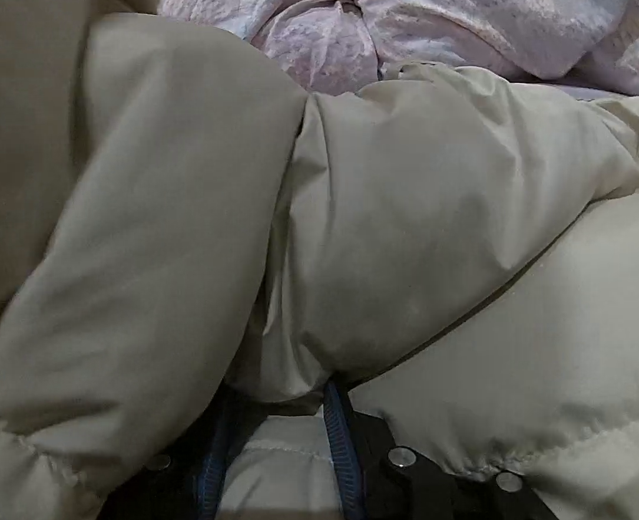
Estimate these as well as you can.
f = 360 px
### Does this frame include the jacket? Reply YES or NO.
YES.

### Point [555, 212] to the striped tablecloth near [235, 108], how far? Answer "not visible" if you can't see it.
not visible

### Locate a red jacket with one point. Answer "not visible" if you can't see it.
not visible

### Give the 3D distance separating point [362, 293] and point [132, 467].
Somewhere around 7.2cm.

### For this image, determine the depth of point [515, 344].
Point [515, 344] sits about 9.7cm away.

